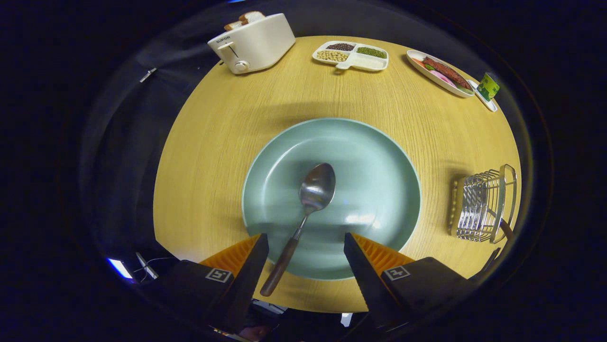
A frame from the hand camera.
- Next, the distance between point column 295, row 180 and point column 344, row 148. (Unit: millimeters) Number only.
= 73
- What's the depth of point column 186, row 116 in this frame? (Unit: millimeters) Number only.
= 281
- Work out how far point column 242, row 98 is from the camera's viewpoint. (Unit: millimeters) Number only.
= 249
- Estimate the camera's range to point column 334, row 200. (Unit: millimeters) Number only.
= 173
